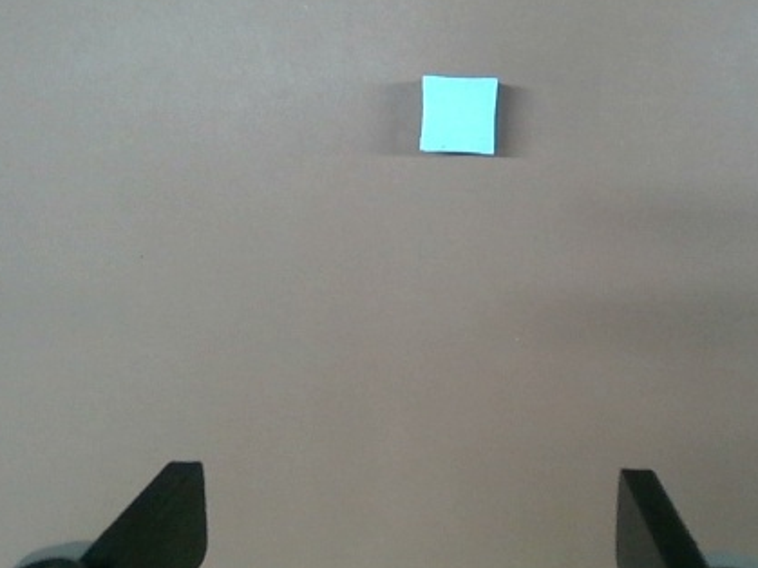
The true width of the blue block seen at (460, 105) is 5.5 cm.
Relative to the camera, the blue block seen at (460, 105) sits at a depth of 55.0 cm.
